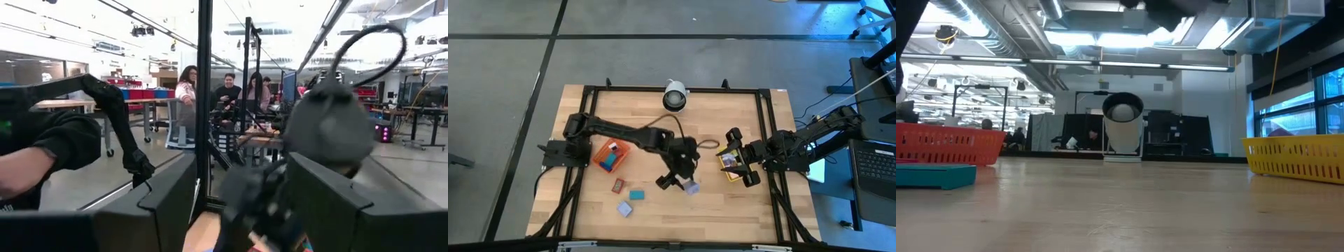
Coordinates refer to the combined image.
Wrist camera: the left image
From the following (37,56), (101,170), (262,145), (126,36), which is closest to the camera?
(262,145)

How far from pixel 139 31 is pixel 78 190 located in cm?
369.8

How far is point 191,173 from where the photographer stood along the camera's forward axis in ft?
0.302

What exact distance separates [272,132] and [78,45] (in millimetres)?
4428

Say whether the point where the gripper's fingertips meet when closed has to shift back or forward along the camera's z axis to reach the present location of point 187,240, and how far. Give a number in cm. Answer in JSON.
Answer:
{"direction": "forward", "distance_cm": 48.4}

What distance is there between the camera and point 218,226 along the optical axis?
2.158 ft

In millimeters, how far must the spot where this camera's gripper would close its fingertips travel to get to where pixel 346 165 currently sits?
110

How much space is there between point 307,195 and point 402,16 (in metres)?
5.879

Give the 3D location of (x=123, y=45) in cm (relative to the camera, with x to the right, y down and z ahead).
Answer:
(-220.4, -175.1, 502.2)

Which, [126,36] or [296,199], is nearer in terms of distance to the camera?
[296,199]

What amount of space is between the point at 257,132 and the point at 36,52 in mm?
4336

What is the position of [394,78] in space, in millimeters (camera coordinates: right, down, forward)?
(3858, -1018, 5066)

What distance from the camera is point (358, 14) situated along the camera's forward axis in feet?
15.170

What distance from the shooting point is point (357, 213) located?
0.059 metres

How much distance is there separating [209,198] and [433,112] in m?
6.126

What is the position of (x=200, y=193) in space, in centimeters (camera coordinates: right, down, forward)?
(-7.4, 22.2, 72.6)

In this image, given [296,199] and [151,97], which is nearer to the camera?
[296,199]

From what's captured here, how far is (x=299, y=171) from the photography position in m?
0.092

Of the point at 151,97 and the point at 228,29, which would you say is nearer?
the point at 151,97

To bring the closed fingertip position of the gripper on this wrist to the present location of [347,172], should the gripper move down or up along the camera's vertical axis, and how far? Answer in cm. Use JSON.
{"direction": "down", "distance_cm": 2.0}

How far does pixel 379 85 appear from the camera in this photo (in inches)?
205.27

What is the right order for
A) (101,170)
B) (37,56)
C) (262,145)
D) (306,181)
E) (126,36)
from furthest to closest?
1. (126,36)
2. (37,56)
3. (101,170)
4. (262,145)
5. (306,181)

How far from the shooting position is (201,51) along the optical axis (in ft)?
2.232

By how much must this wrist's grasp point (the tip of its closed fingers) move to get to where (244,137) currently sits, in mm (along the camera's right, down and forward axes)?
(180, 105, 1887)

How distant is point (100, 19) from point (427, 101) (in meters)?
7.123

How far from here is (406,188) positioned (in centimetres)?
296.8

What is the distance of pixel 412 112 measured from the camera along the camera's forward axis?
5029mm
